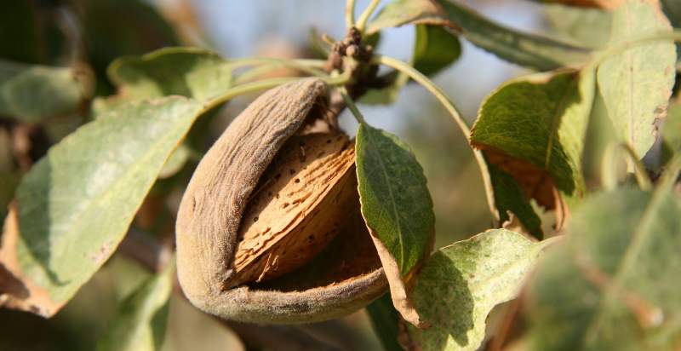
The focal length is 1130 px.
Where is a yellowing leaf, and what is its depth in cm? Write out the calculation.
Location: (539, 133)
Edge pixels: (540, 73), (559, 225)
Span in the image = √((559 - 540)² + (225 - 73)²) = 153 px
Physical span ≈ 2.7 cm
Depth = focal length · physical span / span in the image = 1130 · 2.7 / 153 = 19.9 cm
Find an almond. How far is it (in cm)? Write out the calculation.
Location: (277, 216)
Edge pixels: (272, 322), (288, 83)
Span in the image = √((288 - 272)² + (322 - 83)²) = 240 px
Physical span ≈ 4.1 cm
Depth = focal length · physical span / span in the image = 1130 · 4.1 / 240 = 19.3 cm
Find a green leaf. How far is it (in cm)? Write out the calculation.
Location: (395, 208)
Edge pixels: (380, 129), (417, 324)
Span in the image = √((417 - 380)² + (324 - 129)²) = 198 px
Physical span ≈ 3.3 cm
Depth = focal length · physical span / span in the image = 1130 · 3.3 / 198 = 18.8 cm
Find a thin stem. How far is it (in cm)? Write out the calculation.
Location: (454, 116)
Edge pixels: (378, 54), (497, 220)
Span in the image = √((497 - 378)² + (220 - 54)²) = 204 px
Physical span ≈ 3.7 cm
Depth = focal length · physical span / span in the image = 1130 · 3.7 / 204 = 20.5 cm
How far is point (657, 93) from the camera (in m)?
0.200
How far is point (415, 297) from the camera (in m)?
0.189
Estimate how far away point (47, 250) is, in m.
0.213
